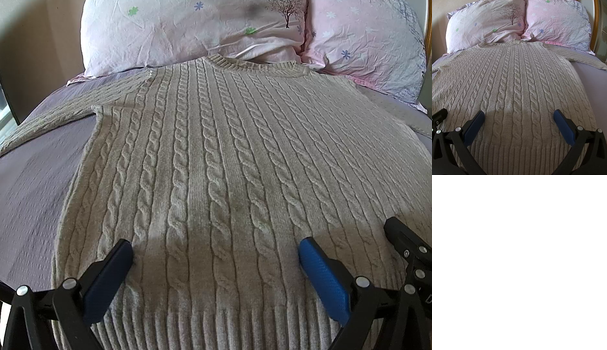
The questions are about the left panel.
The distance between the lens and the spot at pixel (349, 85) is 12.6 in.
Measured from the camera, the closer of the spot at pixel (142, 320) and the spot at pixel (77, 187) is the spot at pixel (142, 320).
In this photo, of the spot at pixel (335, 180) and the spot at pixel (63, 213), the one closer to the camera is the spot at pixel (63, 213).
The distance separating the spot at pixel (77, 187) and the spot at pixel (63, 213) is roughly 1.0 in.
As far as I can tell, the spot at pixel (233, 230) is 4.6 in from the camera.
As far as I can tell, the spot at pixel (120, 204) is 5.1 in from the camera.
As the crow flies, the spot at pixel (233, 230) to the spot at pixel (120, 204) is 3.1 in.
